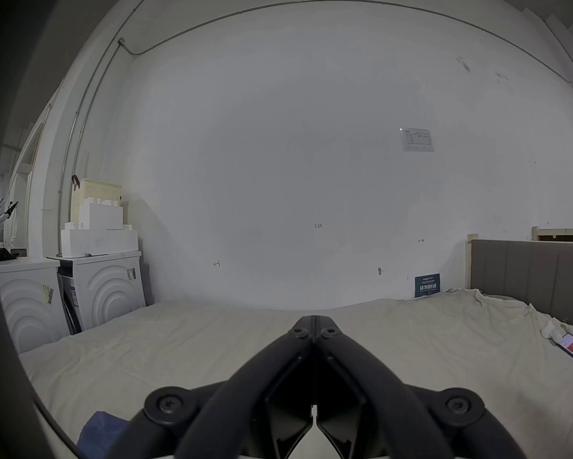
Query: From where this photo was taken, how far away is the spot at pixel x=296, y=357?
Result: 7 centimeters or so.
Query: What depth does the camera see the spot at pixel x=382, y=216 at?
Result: Depth: 110 centimeters.
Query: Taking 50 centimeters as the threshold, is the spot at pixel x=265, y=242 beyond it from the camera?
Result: yes
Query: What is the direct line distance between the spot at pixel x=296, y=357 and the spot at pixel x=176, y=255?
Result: Roughly 148 centimeters.
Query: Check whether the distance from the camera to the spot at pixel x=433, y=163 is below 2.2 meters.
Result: yes
